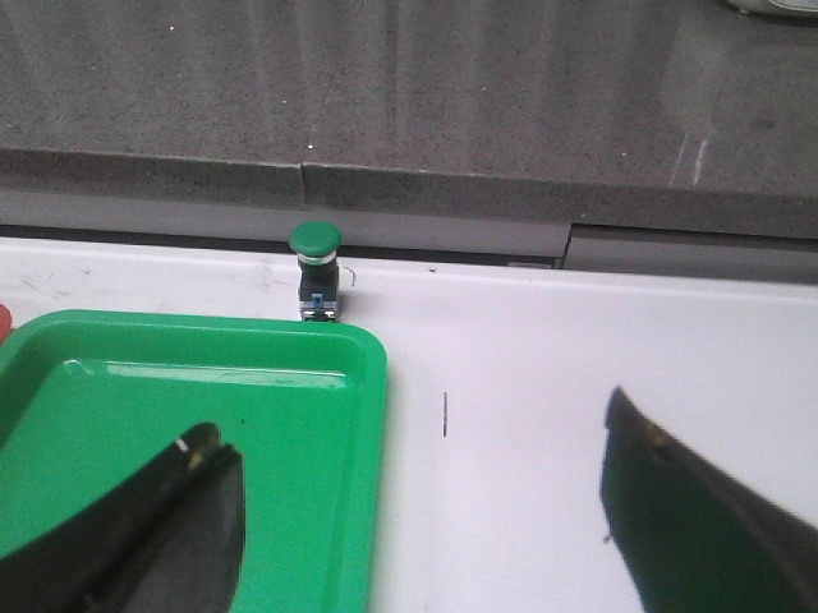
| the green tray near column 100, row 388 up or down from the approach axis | Down. |
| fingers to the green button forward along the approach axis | 34 cm. |
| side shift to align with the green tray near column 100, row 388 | Left: 22 cm. |
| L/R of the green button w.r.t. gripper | Left. |
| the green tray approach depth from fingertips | 29 cm. |
